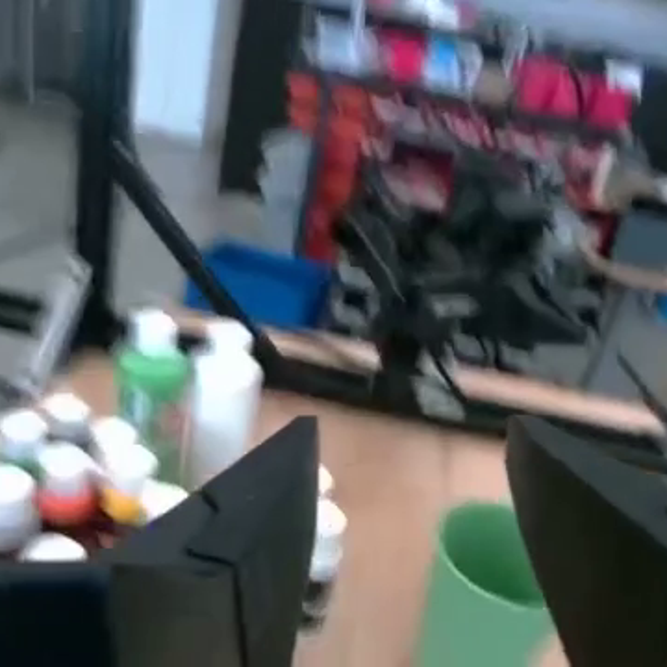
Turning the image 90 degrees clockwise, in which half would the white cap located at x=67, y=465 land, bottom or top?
top
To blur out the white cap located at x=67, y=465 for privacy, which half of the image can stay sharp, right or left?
right
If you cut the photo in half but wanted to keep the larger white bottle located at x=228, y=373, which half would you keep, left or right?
left
